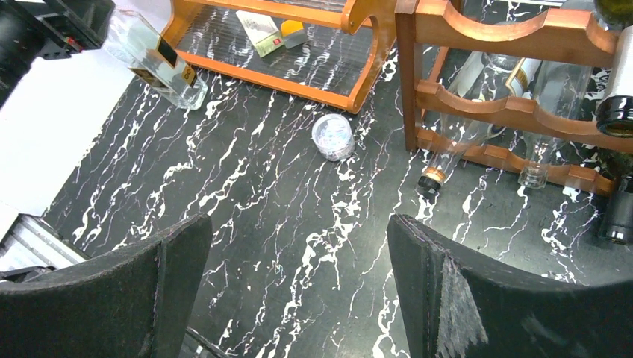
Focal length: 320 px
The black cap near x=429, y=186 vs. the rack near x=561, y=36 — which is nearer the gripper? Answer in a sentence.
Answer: It would be the rack.
